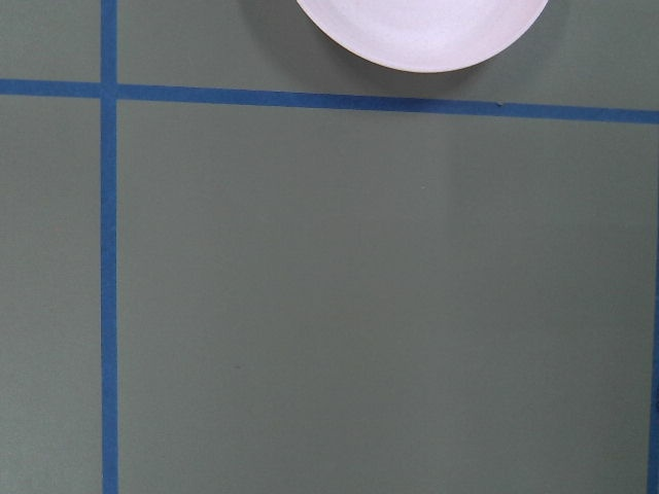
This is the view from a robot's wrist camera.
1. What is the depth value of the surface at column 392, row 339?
approximately 343 millimeters
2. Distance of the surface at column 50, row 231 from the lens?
approximately 312 millimeters
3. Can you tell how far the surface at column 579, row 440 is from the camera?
approximately 364 millimeters
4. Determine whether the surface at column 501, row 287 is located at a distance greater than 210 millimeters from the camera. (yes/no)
yes
